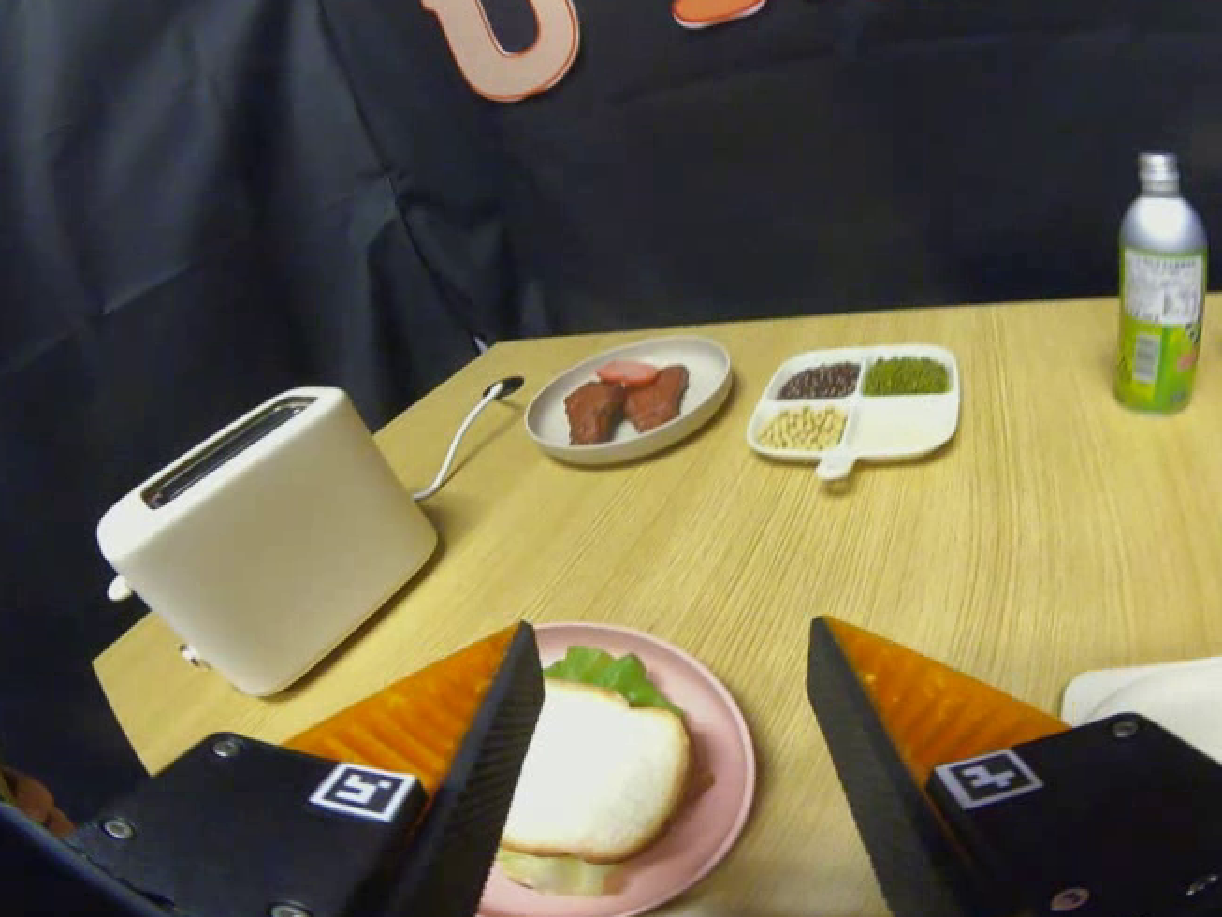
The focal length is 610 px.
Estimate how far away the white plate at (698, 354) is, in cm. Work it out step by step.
True span ≈ 19.9 cm
Opposite edges: (530, 432), (730, 372)
Span in the image = √((730 − 530)² + (432 − 372)²) = 209 px
Depth = focal length × true span ÷ span in the image = 610 × 19.9 ÷ 209 = 58.1 cm
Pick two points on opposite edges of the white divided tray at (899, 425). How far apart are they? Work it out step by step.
True span ≈ 15.9 cm
Opposite edges: (750, 421), (959, 404)
Span in the image = √((959 − 750)² + (421 − 404)²) = 210 px
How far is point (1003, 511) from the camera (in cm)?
31.3
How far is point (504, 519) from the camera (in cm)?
46.5
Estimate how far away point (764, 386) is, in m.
0.55
